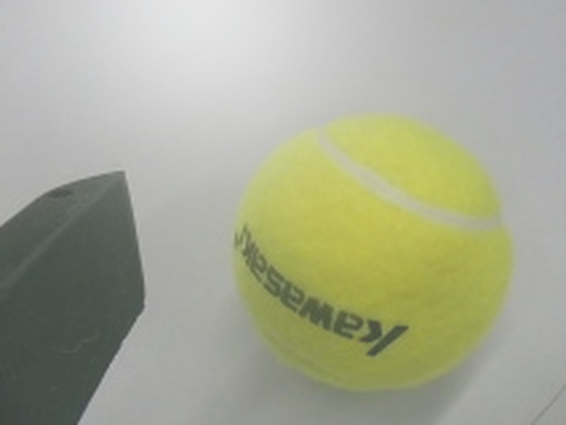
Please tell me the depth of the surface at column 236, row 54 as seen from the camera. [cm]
The camera sees the surface at column 236, row 54 at a depth of 20.4 cm.
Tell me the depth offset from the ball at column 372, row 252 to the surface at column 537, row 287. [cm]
The distance from the camera to the surface at column 537, row 287 minus the distance to the ball at column 372, row 252 comes out to 5.9 cm.
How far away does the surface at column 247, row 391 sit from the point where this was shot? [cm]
The surface at column 247, row 391 lies at roughly 15.9 cm from the camera.
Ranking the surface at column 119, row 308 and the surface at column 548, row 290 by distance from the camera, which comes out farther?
Of the surface at column 119, row 308 and the surface at column 548, row 290, the one sitting further away is the surface at column 548, row 290.
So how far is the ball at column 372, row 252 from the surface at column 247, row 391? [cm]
The ball at column 372, row 252 and the surface at column 247, row 391 are 7.0 cm apart.
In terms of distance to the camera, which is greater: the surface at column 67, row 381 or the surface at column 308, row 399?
Of the surface at column 67, row 381 and the surface at column 308, row 399, the one sitting further away is the surface at column 308, row 399.
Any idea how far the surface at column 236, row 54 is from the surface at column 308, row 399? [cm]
The vector from the surface at column 236, row 54 to the surface at column 308, row 399 has a length of 11.7 cm.
